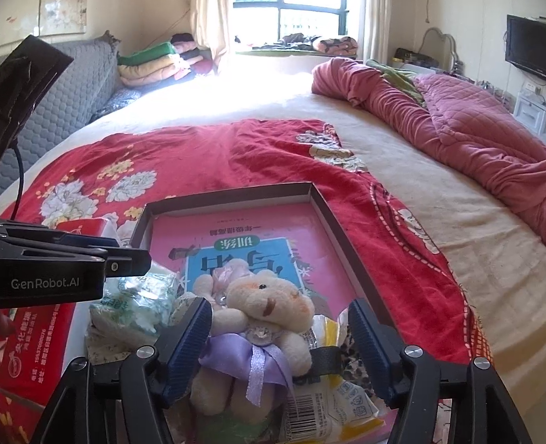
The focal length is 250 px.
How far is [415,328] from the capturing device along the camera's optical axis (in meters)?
0.184

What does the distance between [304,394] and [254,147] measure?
16.65 inches

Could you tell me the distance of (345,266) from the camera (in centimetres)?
24.4

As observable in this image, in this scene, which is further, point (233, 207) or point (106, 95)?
point (106, 95)

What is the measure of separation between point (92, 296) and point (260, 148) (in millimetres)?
406

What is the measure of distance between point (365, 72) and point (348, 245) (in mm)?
835

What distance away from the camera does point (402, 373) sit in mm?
64

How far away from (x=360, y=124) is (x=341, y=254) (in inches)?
22.45

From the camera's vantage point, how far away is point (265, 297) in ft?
0.449

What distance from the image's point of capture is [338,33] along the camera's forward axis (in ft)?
9.061

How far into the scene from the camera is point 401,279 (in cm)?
22.9

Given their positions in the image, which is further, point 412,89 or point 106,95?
point 106,95

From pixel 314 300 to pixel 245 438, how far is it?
14.0 centimetres

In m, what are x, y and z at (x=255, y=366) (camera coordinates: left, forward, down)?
(0.009, 0.101, 0.066)

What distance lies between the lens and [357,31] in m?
2.165

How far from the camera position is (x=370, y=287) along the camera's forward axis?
0.651 feet

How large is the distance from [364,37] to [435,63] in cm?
102.1

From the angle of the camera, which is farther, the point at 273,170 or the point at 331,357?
the point at 273,170

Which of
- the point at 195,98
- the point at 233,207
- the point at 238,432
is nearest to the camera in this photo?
the point at 238,432

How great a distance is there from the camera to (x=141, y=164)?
1.582 feet

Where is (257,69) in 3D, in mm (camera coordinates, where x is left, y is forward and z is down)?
(186, 2439, -1729)

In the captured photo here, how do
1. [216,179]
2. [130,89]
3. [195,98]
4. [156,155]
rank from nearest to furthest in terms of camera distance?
[216,179] < [156,155] < [195,98] < [130,89]

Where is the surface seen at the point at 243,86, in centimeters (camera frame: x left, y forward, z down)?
(16.1, 119.9, -72.8)
